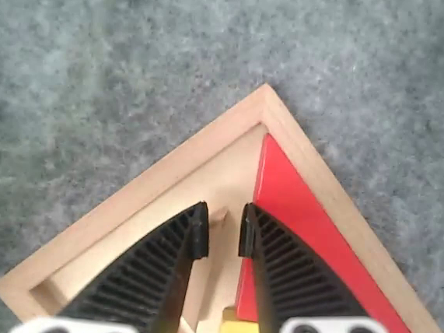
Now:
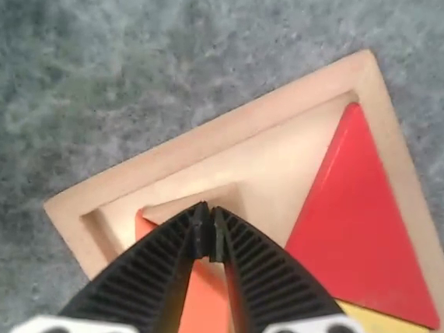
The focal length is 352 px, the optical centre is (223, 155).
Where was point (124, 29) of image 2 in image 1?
[51, 105]
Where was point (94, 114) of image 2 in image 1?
[36, 186]
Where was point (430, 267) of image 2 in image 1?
[389, 282]
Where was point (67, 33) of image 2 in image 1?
[1, 117]
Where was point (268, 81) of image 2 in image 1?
[193, 128]
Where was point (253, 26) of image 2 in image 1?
[169, 82]
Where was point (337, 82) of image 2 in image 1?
[255, 119]
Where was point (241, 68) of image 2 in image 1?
[165, 120]
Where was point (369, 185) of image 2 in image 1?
[308, 210]
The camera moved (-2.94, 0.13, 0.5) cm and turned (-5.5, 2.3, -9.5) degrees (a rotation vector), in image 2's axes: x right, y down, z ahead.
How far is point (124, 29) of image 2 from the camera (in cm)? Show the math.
Match in image 1: (51, 105)
Lens distortion: small
With the camera's turn undone = (51, 105) rotated by (5.5, -2.3, 9.5) degrees = (43, 38)
Shift in x = 43 − 124 = -81 px
Pixels from centre = 43 − 223 = -180 px
Depth = (focal length × move right − pixels from centre × move ahead) ÷ shift = (352 × (-2.94) − (-180) × 0.5) ÷ (-81) = (-1034.88 − (-90)) ÷ (-81) = -944.88 ÷ (-81) = 11.7 cm
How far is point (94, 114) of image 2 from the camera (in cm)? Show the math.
Match in image 1: (36, 186)
Lens distortion: small
With the camera's turn undone = (36, 186) rotated by (5.5, -2.3, 9.5) degrees = (18, 119)
Shift in x = 18 − 94 = -76 px
Pixels from centre = 18 − 223 = -205 px
Depth = (focal length × move right − pixels from centre × move ahead) ÷ shift = (352 × (-2.94) − (-205) × 0.5) ÷ (-76) = (-1034.88 − (-102.5)) ÷ (-76) = -932.38 ÷ (-76) = 12.3 cm
